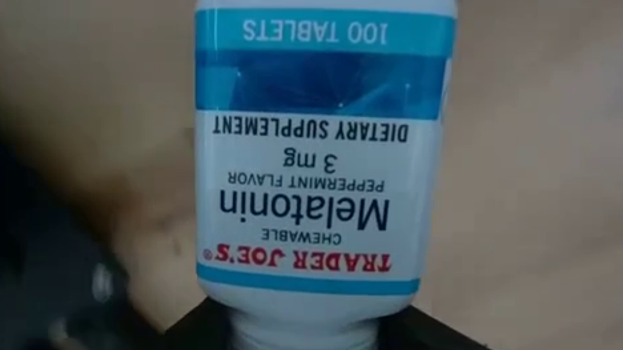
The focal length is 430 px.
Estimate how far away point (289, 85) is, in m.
0.07
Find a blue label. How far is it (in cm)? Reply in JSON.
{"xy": [248, 29], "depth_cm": 7.3}
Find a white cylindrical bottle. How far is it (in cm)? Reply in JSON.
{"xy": [324, 68], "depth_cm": 7.4}
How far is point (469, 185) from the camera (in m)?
0.17
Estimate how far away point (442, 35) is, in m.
0.07
